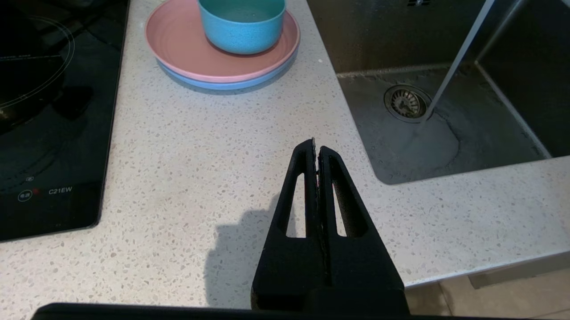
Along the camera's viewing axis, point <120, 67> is thirty-five centimetres out.
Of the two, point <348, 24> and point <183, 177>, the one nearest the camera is point <183, 177>.
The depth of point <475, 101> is sixty-six centimetres.
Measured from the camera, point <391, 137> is sixty centimetres away.
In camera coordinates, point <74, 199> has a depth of twenty-five centimetres.
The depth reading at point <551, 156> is fifty-eight centimetres.
